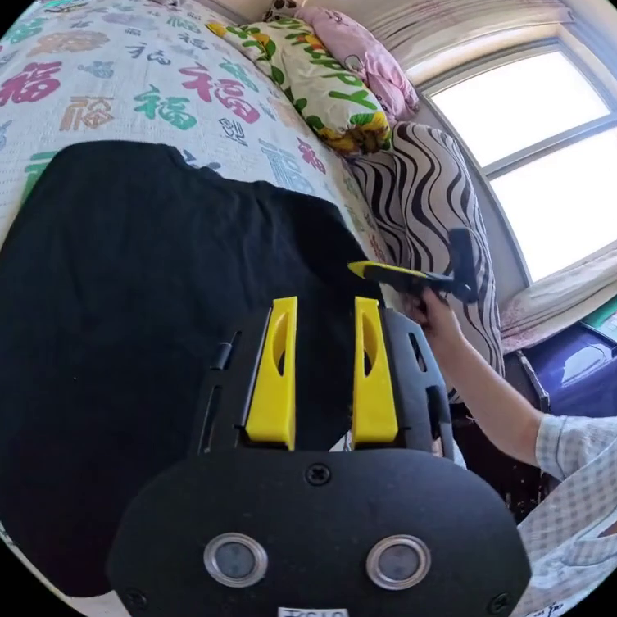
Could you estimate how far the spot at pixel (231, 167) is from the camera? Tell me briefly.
The spot at pixel (231, 167) has a depth from the camera of 286 mm.
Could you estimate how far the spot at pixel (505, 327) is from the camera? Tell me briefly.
The spot at pixel (505, 327) has a depth from the camera of 745 mm.
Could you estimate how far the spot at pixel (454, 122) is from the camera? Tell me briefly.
The spot at pixel (454, 122) has a depth from the camera of 928 mm.
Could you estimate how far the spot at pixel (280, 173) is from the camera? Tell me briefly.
The spot at pixel (280, 173) has a depth from the camera of 389 mm.
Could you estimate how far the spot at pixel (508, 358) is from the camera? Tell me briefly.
The spot at pixel (508, 358) has a depth from the camera of 631 mm.
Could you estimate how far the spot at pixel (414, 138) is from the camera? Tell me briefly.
The spot at pixel (414, 138) has a depth from the camera of 616 mm.
